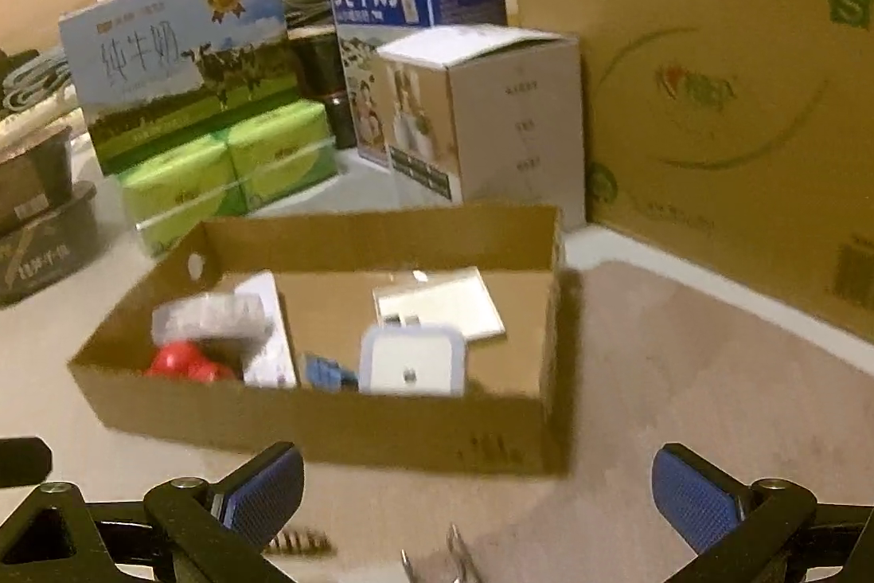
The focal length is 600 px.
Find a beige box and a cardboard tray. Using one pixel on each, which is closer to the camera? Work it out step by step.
Beige box: at (477, 107), depth: about 43.0 cm
Cardboard tray: at (327, 261), depth: about 51.4 cm
Depths: 43.0 < 51.4
Closer to the camera: beige box
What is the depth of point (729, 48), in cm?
35.9
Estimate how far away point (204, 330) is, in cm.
38.8
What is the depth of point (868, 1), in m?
0.265
